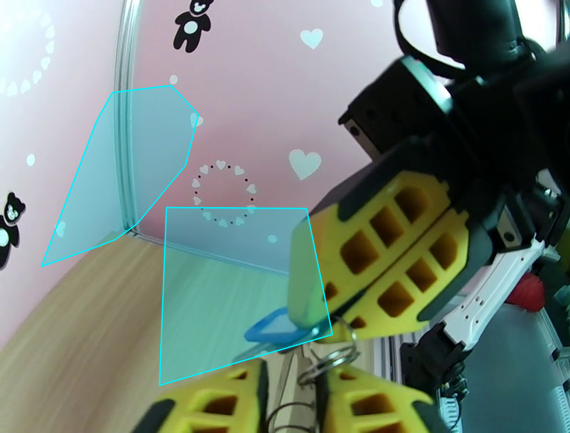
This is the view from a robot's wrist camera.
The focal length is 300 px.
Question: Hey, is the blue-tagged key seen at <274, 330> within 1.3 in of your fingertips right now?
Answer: yes

